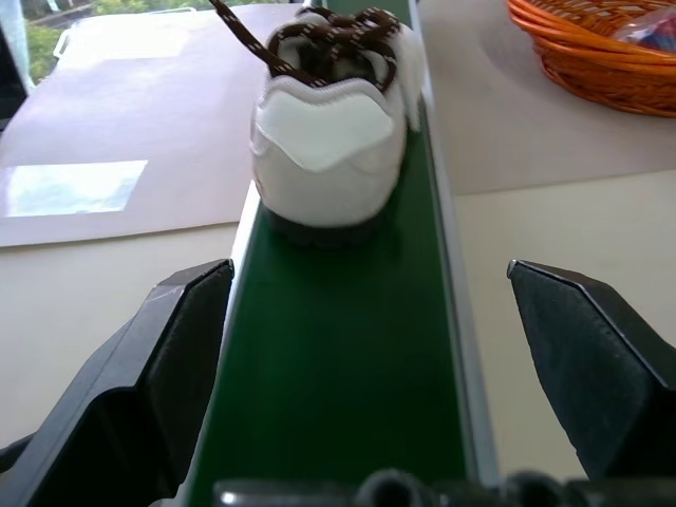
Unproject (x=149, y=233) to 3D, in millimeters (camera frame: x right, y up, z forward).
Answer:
(-108, 11, 240)

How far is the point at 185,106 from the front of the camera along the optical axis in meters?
0.343

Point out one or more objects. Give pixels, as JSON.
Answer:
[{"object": "green conveyor belt", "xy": [338, 359]}]

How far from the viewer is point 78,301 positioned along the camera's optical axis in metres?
0.211

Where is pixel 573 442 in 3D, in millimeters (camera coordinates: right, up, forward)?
(44, -35, 76)

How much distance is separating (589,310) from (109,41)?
1.695 ft

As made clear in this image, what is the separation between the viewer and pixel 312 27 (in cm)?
15.1

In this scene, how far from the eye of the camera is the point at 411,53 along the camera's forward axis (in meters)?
0.166

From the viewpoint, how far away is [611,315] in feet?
0.227

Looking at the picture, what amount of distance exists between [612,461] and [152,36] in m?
0.517

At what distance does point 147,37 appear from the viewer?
438 mm

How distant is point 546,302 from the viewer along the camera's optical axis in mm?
86

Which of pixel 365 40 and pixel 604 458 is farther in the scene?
pixel 365 40

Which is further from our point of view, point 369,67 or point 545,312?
point 369,67

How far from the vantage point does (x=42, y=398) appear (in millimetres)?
177

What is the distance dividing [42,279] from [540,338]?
240mm

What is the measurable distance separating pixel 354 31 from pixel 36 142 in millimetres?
285
